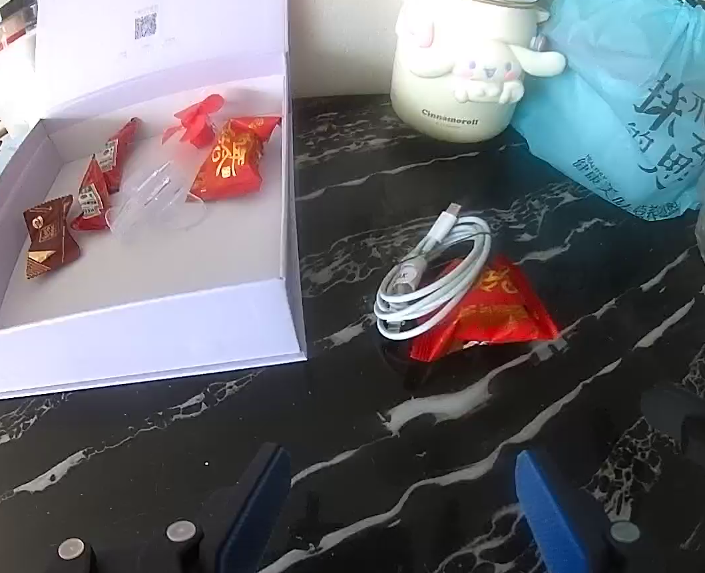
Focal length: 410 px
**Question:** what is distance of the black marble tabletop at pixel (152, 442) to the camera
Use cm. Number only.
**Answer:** 16

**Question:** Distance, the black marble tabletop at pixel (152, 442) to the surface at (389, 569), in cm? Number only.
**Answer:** 12

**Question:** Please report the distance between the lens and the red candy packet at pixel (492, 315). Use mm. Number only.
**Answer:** 170

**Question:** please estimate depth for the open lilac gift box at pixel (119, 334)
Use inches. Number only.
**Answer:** 6

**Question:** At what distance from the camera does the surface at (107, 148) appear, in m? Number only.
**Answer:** 0.27

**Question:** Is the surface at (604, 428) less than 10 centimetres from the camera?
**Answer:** no

